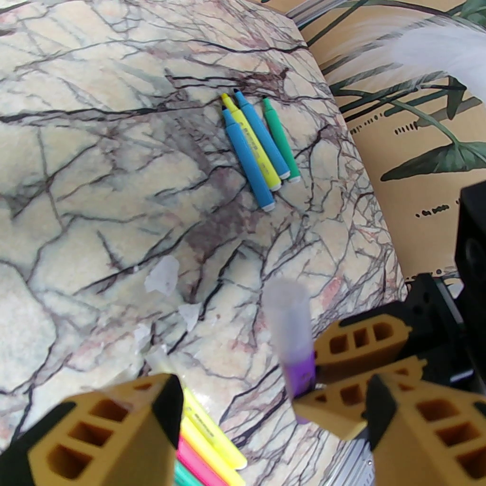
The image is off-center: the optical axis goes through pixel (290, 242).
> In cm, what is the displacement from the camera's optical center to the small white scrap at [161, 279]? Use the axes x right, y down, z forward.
(-8.5, 3.4, 22.4)
